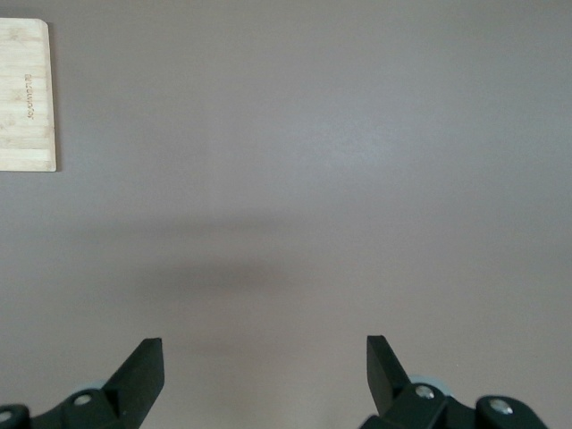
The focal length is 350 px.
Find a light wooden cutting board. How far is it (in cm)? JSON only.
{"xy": [27, 102], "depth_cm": 55.4}
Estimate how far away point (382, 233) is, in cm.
59.4
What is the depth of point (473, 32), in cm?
55.6
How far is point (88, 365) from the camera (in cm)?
62.1
